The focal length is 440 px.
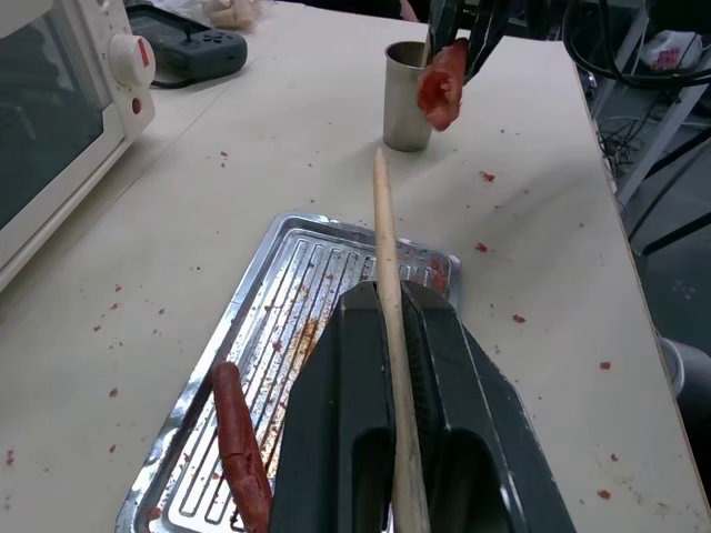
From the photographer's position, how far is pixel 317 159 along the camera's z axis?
0.405m

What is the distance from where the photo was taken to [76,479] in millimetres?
206

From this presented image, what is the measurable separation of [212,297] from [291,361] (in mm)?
74

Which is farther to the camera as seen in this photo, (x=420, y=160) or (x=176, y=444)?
(x=420, y=160)

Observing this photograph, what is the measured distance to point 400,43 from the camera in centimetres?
39.1

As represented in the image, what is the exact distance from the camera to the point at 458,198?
1.228 ft

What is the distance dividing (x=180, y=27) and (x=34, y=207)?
0.351 m

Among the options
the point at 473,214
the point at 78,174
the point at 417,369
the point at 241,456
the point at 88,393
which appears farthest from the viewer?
the point at 473,214

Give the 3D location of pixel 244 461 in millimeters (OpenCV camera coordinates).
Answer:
(-49, 90, 201)

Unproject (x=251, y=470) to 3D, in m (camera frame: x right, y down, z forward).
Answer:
(-0.046, 0.093, 0.199)

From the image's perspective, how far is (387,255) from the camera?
0.099m

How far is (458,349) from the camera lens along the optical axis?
0.070 meters

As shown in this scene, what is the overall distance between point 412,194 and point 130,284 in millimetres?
228

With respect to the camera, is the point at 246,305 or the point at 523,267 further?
the point at 523,267

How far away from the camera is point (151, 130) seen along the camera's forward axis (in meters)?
0.423

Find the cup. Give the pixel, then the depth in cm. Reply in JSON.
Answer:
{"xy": [408, 96], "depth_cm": 38.2}

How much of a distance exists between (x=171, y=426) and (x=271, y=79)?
1.399ft

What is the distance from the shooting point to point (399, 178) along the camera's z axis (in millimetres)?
391
